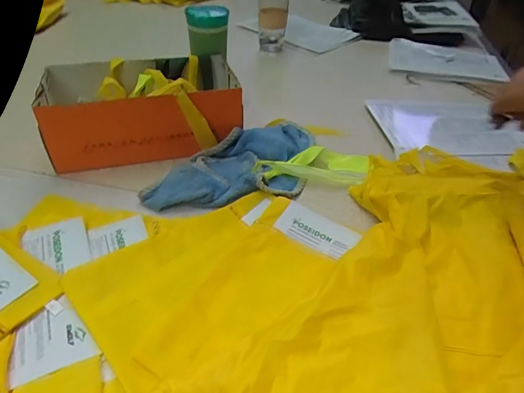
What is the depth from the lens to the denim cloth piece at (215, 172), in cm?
57.8
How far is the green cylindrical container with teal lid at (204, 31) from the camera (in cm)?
67.0
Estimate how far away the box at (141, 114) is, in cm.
62.7
